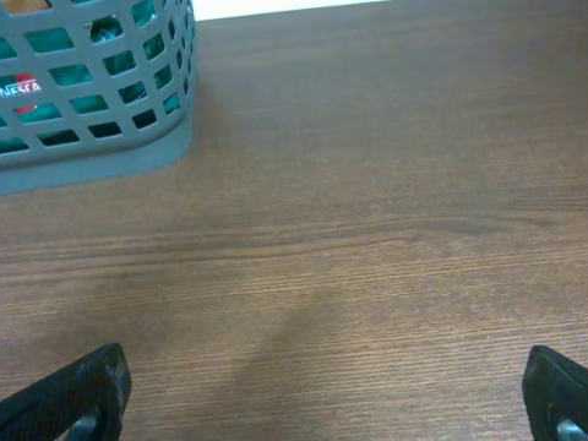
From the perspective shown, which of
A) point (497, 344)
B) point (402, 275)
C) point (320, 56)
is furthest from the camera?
point (320, 56)

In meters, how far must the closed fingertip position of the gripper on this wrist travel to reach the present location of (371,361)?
0.135

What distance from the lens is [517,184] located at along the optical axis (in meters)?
0.289

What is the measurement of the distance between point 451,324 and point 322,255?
0.092 meters

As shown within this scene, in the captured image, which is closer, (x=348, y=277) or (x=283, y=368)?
(x=283, y=368)

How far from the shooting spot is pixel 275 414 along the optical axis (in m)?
0.207

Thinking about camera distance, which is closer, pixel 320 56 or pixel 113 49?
pixel 113 49

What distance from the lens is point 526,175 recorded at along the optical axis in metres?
0.293

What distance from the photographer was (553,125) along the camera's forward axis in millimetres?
328

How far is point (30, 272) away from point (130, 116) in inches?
5.14

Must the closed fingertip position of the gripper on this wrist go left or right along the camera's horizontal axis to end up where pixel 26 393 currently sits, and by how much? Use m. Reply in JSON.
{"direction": "left", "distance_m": 0.054}

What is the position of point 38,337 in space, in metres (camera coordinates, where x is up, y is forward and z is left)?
(-0.072, 0.257, 0.156)

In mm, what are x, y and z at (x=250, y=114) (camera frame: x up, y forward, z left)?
(103, 391, 41)

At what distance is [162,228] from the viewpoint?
30.5 centimetres

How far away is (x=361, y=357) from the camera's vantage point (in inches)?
8.65

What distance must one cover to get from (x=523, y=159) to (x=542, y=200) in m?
0.045

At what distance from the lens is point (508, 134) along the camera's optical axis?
1.076 feet

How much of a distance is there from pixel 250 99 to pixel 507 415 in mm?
346

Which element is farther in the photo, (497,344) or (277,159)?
(277,159)

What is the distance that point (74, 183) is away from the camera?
0.353m

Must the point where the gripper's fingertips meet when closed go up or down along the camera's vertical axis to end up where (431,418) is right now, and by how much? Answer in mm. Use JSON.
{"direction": "down", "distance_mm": 65}

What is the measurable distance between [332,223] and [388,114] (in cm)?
14.2

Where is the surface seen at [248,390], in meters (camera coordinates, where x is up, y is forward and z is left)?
(-0.092, 0.217, 0.024)

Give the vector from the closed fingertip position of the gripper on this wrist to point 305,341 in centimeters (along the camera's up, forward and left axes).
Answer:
(-3.6, 13.7, 0.1)

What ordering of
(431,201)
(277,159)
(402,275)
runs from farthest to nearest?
(277,159)
(431,201)
(402,275)

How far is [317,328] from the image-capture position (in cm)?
23.5

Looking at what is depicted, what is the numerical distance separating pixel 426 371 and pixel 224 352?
11.4 centimetres
